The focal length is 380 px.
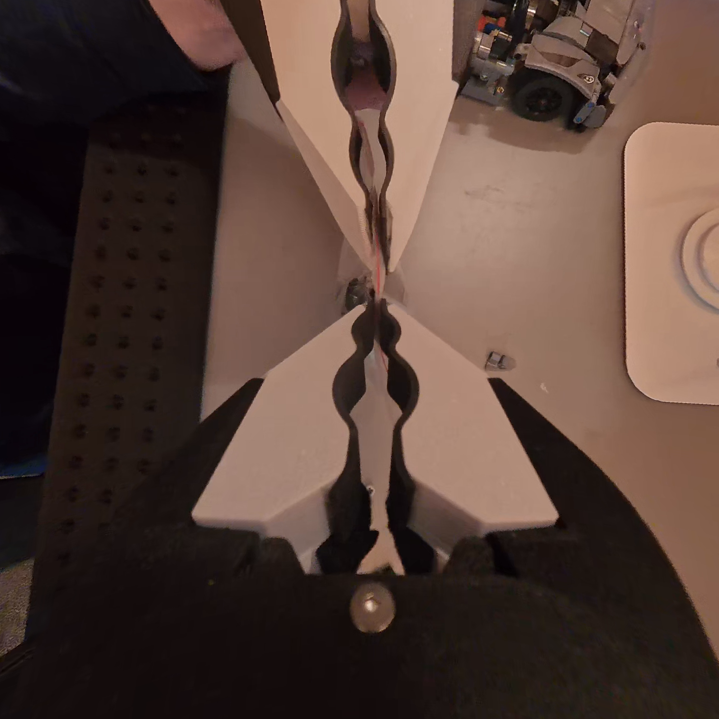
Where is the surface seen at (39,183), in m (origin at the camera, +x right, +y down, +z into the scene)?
(-0.277, -0.153, 0.340)

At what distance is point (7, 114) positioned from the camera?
0.902ft

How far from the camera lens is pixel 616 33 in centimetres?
25.3

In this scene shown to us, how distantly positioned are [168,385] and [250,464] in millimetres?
233

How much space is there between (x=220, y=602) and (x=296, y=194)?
302 mm

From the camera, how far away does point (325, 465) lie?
0.074 meters

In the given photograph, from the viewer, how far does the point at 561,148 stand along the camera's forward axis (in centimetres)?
29.9

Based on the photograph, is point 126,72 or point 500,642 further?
point 126,72

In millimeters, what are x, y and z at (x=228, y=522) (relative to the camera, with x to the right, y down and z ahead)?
(-21, 27, 66)

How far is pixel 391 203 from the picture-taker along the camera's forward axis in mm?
128

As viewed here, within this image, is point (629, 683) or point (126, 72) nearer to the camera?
point (629, 683)

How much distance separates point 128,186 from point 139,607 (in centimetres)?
31.4

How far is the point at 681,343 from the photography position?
0.284 meters

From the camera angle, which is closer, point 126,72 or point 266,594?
point 266,594

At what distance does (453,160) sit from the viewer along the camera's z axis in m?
0.301

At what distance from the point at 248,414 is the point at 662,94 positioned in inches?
16.55

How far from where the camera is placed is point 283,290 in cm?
30.0

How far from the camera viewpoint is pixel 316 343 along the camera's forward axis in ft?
0.354

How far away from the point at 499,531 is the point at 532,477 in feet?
0.045

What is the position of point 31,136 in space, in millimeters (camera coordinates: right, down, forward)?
(-251, -172, 299)

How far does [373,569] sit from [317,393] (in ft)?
0.801
